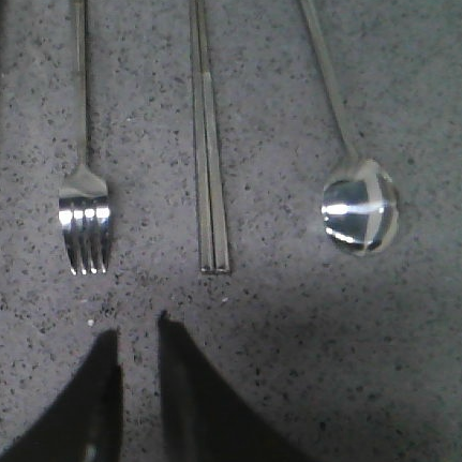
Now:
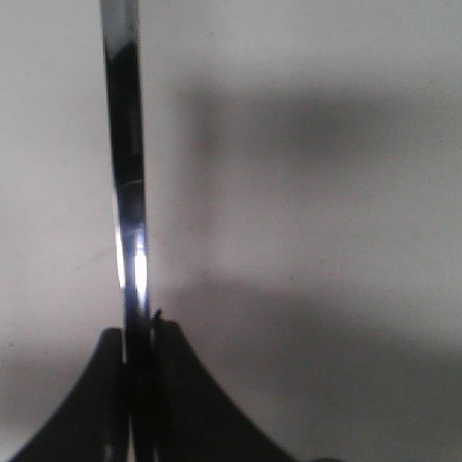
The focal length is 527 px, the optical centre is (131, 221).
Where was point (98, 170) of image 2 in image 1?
out of view
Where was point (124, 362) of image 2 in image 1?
on the gripper
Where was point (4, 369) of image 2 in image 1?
out of view
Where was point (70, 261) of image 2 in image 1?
out of view
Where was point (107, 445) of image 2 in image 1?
on the gripper
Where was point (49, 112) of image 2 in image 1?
out of view
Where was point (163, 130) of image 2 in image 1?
out of view
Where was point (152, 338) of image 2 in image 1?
on the gripper
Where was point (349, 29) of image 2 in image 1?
out of view
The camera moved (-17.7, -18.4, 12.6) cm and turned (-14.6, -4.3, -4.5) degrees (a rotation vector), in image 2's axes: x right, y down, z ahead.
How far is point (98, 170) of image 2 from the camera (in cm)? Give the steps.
In image 1: out of view, so can't triangulate
Depth by eye ~ 16.0 cm
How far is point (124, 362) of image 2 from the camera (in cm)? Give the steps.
In image 1: it moves with the camera, so can't triangulate
Depth by eye ~ 9.7 cm
